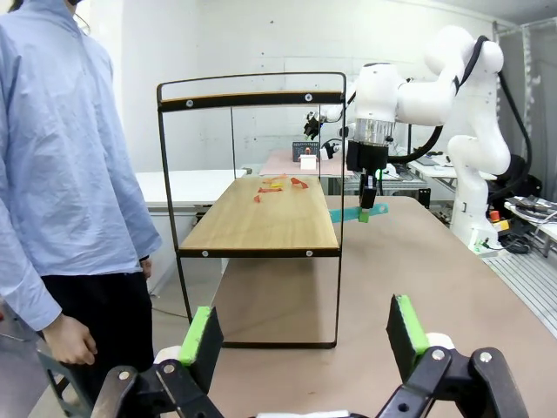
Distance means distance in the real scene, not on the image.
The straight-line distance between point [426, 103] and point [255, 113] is 310.5 centimeters.
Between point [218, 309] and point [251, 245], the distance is 19.7 centimeters.
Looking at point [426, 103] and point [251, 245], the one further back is point [426, 103].
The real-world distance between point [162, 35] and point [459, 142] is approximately 232.3 centimeters.
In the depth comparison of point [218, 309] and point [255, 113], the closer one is point [218, 309].
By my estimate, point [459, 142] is 94.8 centimeters from the camera.
